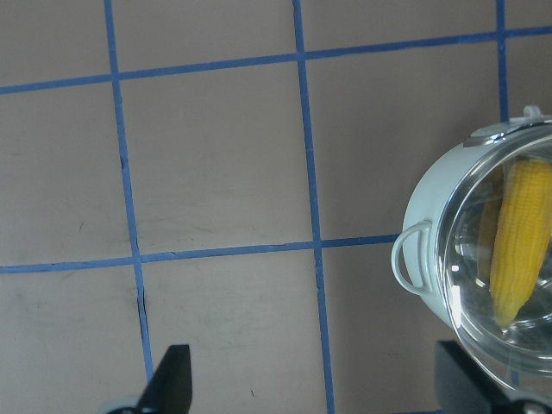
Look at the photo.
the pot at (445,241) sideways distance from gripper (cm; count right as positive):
+14.3
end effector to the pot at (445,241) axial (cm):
21.2
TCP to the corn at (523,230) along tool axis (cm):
24.8
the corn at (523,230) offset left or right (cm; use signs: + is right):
+23.9
